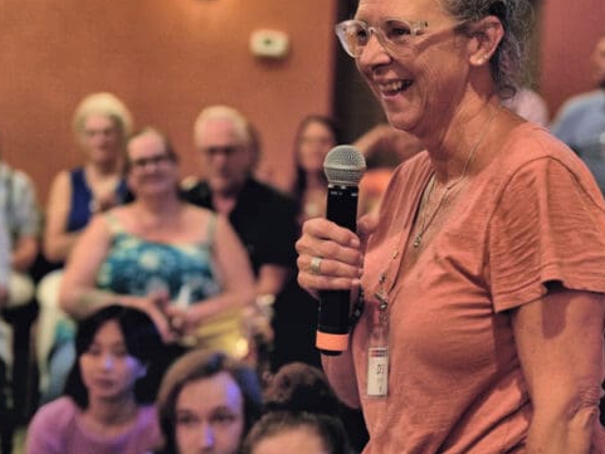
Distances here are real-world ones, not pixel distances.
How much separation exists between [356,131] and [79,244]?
17.1 feet

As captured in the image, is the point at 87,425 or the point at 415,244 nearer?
the point at 415,244

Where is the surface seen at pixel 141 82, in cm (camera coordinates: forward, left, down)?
(1129, 72, -64)

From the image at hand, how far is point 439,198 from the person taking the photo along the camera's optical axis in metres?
3.21

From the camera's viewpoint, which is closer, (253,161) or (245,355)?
(245,355)

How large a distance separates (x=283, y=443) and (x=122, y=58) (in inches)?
212

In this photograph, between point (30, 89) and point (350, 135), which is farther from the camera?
point (350, 135)

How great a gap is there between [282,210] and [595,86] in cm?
390

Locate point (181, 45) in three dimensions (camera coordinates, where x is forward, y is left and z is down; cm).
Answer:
(1170, 56, -84)

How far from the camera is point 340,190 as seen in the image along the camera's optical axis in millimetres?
3208

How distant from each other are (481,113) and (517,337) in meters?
0.35

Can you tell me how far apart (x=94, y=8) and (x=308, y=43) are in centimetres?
242

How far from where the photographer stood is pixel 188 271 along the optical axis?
25.7 ft

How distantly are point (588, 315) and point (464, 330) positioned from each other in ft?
0.49

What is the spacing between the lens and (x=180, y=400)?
254 inches

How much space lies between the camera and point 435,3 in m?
3.02

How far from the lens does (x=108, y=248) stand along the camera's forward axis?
7967mm

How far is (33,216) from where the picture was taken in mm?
9723

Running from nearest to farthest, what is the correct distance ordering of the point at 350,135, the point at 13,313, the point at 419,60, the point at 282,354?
the point at 419,60
the point at 282,354
the point at 13,313
the point at 350,135

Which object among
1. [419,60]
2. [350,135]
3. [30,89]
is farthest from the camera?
[350,135]

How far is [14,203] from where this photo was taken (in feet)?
32.1

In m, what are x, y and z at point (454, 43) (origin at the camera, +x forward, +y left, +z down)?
(3.05, -0.18, -0.22)

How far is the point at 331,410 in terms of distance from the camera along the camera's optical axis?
229 inches
